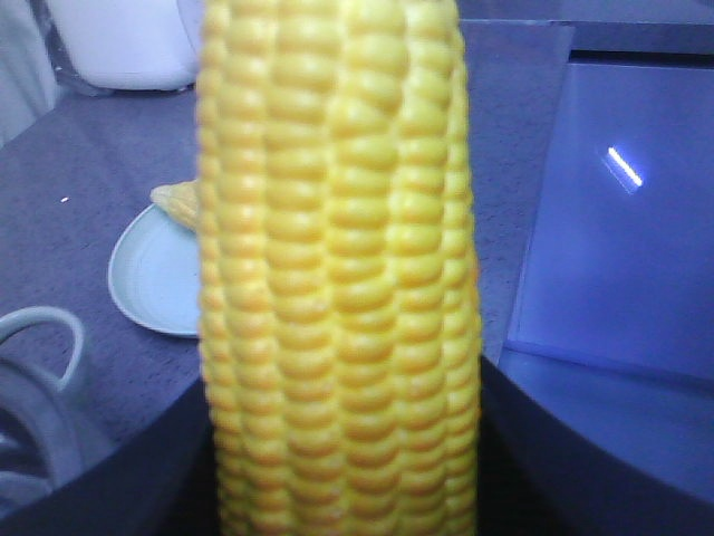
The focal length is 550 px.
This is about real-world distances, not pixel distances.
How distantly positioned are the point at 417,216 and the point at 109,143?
66.8cm

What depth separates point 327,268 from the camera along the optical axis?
0.077 metres

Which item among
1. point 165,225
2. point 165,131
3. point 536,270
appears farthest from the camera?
point 536,270

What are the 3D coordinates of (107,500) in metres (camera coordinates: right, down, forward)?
(-0.028, 0.031, 0.067)

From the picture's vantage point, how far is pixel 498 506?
0.083 meters

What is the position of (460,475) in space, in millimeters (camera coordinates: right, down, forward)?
(19, 37, 88)

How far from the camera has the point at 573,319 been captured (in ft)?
3.761

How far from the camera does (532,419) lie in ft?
0.278

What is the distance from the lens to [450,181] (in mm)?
83

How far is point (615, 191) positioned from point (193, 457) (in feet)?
3.128

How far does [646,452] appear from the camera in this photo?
1.115 metres

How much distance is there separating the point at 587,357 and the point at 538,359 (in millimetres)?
115

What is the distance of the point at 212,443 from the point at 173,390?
1.098 feet

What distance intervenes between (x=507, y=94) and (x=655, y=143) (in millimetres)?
336

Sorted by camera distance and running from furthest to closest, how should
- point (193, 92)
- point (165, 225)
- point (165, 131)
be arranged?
point (193, 92), point (165, 131), point (165, 225)

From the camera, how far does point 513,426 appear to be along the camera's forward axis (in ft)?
0.273

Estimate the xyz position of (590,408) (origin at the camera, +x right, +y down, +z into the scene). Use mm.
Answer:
(544, 355, 1199)

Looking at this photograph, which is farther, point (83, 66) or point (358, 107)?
point (83, 66)

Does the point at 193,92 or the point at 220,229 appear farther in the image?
the point at 193,92

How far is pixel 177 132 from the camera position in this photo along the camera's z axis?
2.195 feet

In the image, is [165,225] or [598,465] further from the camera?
[165,225]

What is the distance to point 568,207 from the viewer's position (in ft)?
3.137

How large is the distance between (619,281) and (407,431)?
1.075 metres
